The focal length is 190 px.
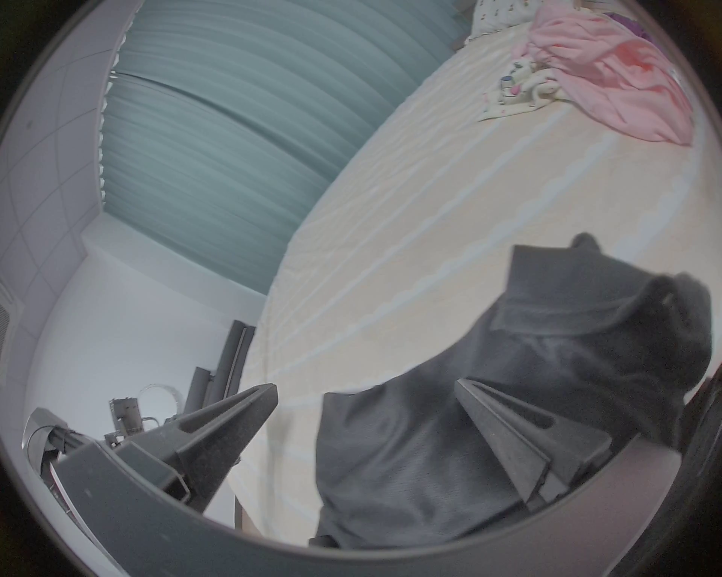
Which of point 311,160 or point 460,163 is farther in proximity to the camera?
point 311,160

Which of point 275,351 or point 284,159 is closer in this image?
point 275,351

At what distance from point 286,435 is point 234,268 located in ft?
7.304

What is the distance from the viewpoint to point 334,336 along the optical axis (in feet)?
0.901

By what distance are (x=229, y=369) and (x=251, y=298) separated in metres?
0.886

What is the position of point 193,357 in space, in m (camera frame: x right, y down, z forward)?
(-1.782, 0.721, 1.618)

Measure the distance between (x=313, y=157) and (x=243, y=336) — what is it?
194.7cm

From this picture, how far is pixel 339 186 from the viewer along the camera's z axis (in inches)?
32.30

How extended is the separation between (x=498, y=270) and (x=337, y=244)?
14.34 inches

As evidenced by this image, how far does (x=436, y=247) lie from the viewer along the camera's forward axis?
0.190 metres

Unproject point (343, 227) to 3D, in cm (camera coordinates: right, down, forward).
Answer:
(-4.2, -15.0, 46.5)

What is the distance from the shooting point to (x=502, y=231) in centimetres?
13.4

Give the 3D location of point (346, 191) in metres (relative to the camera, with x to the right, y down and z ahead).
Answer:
(-0.049, -0.338, 0.633)

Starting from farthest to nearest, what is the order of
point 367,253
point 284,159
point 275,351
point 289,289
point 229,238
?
point 229,238 → point 284,159 → point 289,289 → point 275,351 → point 367,253

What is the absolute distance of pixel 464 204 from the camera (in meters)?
0.179

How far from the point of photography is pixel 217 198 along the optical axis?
4.522ft

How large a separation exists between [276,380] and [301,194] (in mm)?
1446

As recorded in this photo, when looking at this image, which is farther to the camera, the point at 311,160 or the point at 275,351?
the point at 311,160

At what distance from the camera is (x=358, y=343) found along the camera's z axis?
0.738 feet

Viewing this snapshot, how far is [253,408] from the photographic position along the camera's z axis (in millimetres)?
66

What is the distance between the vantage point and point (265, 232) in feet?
5.559

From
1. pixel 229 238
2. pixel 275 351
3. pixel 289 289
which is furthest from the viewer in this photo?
pixel 229 238

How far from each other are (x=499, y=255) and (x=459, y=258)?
3.7cm
